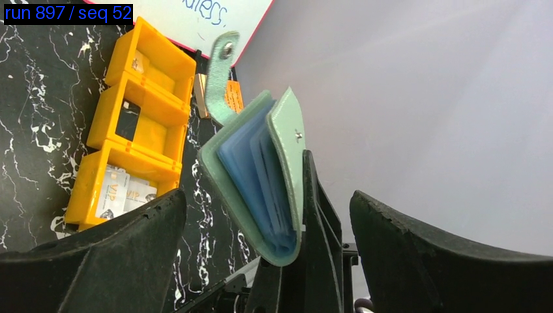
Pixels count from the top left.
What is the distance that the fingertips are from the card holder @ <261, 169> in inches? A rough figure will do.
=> Around 1 inch.
